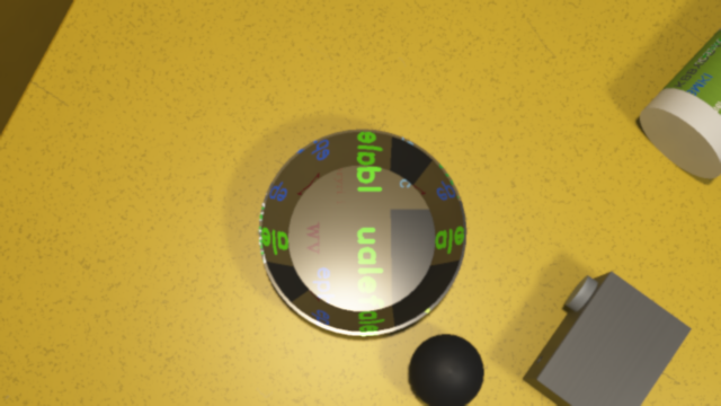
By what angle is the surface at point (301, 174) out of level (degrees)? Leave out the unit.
63
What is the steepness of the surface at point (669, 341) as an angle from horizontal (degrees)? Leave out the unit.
0
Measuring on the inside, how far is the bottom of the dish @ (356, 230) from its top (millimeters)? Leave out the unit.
26
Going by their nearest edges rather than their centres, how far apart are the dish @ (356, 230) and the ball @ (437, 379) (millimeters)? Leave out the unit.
13
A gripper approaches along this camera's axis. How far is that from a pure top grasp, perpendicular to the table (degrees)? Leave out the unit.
10
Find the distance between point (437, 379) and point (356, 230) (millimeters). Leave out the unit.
97
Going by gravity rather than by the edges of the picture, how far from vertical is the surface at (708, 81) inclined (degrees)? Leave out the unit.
60
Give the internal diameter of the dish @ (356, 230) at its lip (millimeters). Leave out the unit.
108
